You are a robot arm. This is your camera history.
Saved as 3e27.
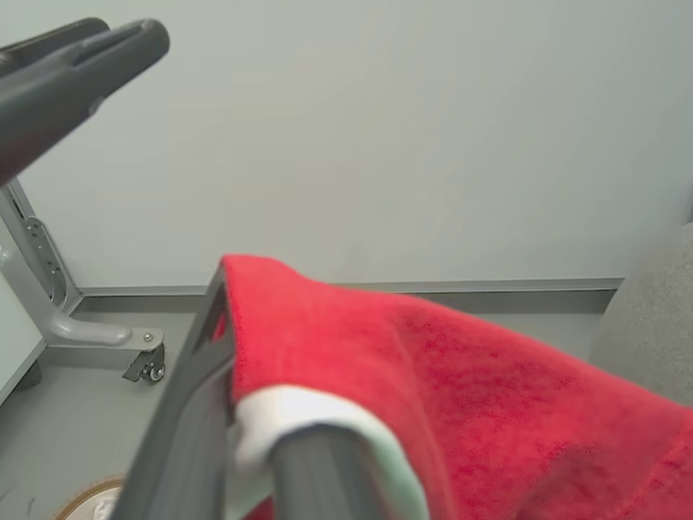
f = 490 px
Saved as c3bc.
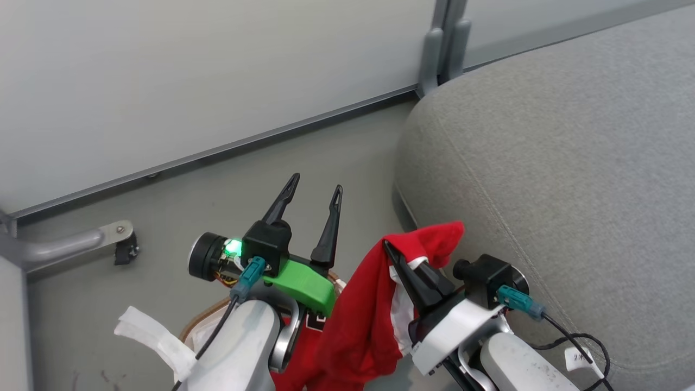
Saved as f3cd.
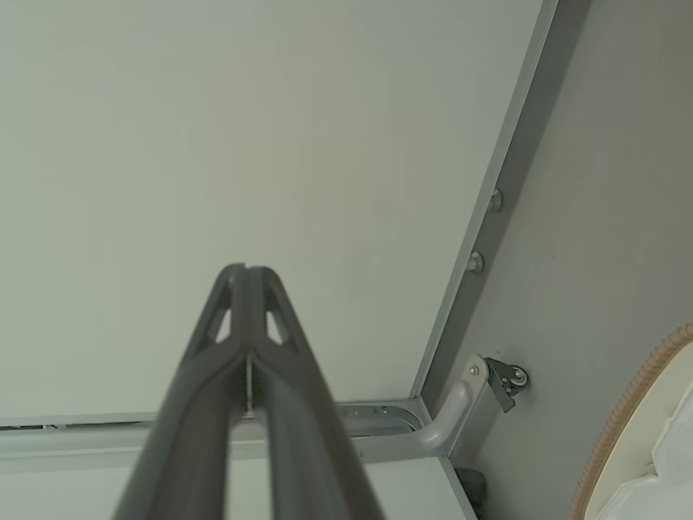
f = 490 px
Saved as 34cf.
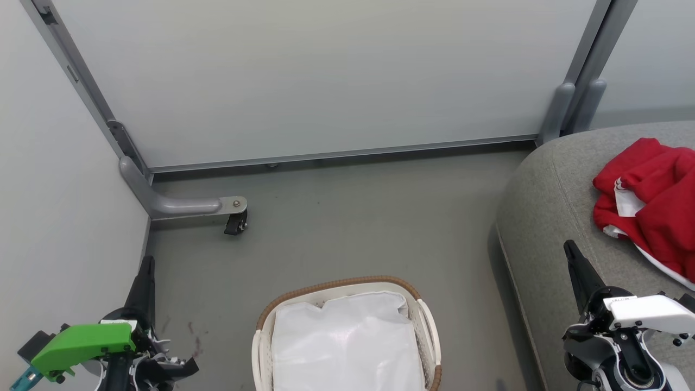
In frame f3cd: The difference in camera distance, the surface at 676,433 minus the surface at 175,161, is -14.5 cm.
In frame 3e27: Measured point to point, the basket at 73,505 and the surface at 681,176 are 75.3 cm apart.
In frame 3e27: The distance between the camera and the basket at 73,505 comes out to 43.4 cm.
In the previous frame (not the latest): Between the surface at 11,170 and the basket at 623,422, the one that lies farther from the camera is the surface at 11,170.
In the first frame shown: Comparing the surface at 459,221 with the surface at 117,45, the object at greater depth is the surface at 459,221.
